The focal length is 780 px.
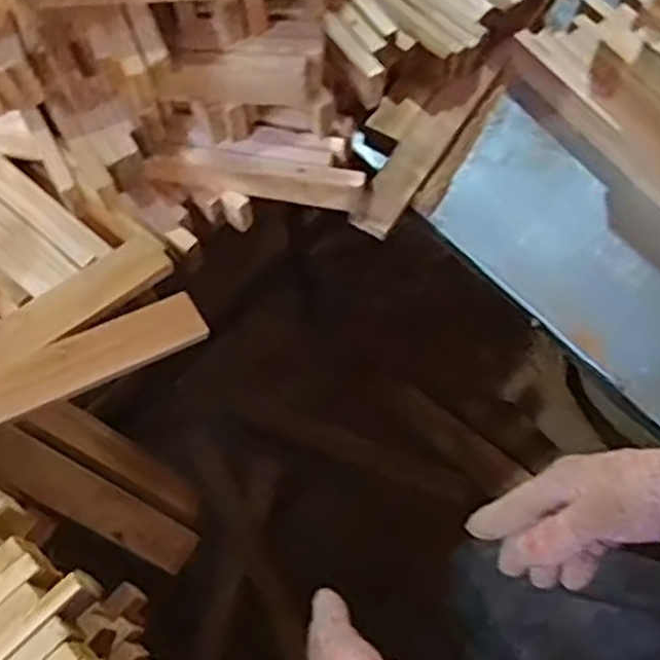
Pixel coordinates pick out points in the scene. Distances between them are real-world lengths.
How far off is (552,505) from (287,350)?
92.9 cm

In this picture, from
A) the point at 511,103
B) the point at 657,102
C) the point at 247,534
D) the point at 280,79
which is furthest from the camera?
the point at 247,534

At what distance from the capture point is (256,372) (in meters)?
1.448

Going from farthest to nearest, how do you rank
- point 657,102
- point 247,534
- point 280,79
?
point 247,534 > point 657,102 > point 280,79

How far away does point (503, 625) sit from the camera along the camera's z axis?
29.92 inches

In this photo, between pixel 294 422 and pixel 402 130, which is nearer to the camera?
pixel 402 130

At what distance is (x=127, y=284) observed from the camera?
0.763 meters

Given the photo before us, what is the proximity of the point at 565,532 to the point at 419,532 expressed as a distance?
93.4 centimetres

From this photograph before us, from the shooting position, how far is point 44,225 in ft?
2.710

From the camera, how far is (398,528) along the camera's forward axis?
142.2 cm

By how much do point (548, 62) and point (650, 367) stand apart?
386 millimetres

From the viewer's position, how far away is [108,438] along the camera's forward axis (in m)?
0.859

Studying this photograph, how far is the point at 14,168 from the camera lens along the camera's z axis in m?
0.854

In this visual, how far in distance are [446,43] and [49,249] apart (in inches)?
20.05

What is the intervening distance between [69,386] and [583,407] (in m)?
0.869

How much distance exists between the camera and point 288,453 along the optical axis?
1.446 meters

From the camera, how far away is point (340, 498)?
4.716 ft

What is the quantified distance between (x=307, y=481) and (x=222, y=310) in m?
0.354

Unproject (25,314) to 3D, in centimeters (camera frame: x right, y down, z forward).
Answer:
(-28.7, -1.5, 72.9)

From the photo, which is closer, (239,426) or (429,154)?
(429,154)

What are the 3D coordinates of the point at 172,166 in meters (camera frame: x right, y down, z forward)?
(-0.165, -0.171, 0.814)

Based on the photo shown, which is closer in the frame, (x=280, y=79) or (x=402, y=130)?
(x=280, y=79)

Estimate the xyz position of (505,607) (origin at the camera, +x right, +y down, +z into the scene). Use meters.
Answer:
(0.174, 0.276, 0.773)
